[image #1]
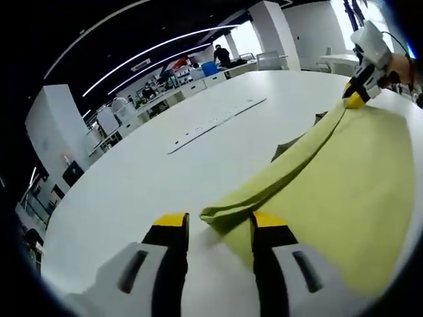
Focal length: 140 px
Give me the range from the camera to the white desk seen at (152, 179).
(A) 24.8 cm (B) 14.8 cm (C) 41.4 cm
(A) 24.8 cm
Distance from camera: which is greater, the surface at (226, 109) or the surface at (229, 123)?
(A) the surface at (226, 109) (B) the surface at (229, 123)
(A) the surface at (226, 109)
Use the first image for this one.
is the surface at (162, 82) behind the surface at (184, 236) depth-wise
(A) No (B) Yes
(B) Yes
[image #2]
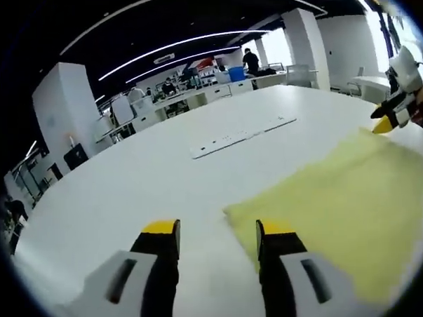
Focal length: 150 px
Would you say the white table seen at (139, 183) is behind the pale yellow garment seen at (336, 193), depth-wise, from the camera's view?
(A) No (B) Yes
(B) Yes
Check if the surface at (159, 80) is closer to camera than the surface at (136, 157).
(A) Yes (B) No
(B) No
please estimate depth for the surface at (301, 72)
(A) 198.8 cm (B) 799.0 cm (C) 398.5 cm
(A) 198.8 cm
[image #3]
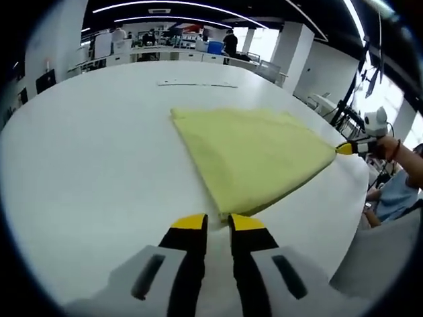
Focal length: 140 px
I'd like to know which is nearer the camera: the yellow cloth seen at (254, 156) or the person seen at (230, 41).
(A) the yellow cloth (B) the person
(A) the yellow cloth
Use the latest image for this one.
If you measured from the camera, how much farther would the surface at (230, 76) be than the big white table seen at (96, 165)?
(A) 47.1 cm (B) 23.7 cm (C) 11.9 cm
(A) 47.1 cm
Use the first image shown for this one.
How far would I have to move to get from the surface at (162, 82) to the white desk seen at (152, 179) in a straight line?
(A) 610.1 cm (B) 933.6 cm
(A) 610.1 cm
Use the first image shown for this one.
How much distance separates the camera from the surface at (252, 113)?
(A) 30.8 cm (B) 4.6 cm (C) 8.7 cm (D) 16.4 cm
(A) 30.8 cm
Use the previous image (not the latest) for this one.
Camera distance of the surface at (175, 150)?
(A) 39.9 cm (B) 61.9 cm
(A) 39.9 cm
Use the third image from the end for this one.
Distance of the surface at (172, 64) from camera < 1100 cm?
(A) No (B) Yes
(B) Yes
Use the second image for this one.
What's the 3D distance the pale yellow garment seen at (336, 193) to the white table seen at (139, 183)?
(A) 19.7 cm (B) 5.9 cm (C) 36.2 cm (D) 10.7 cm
(C) 36.2 cm
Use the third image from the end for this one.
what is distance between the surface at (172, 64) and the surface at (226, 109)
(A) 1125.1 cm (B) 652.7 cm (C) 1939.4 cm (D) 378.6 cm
(B) 652.7 cm
